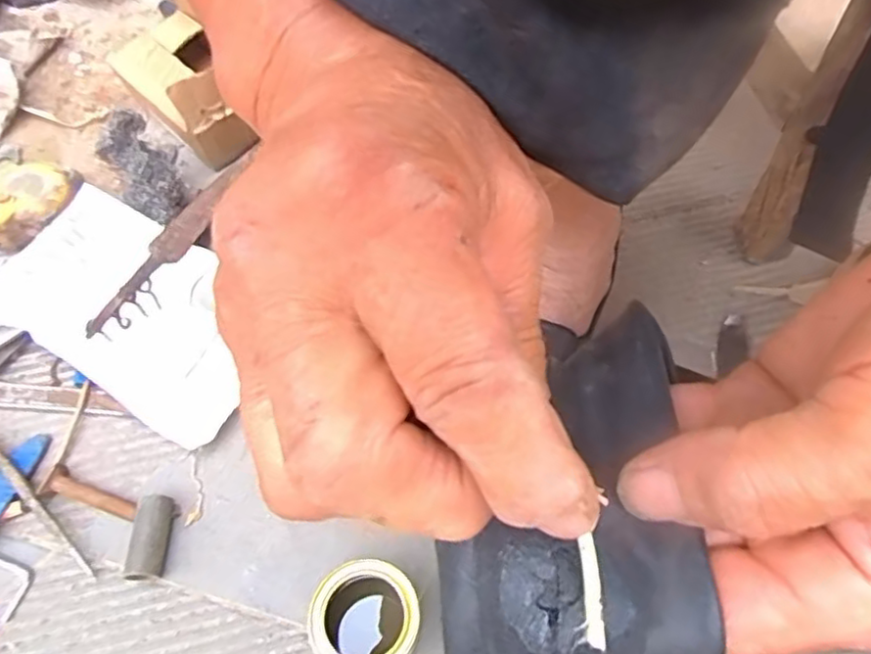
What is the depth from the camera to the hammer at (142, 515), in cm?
38.9
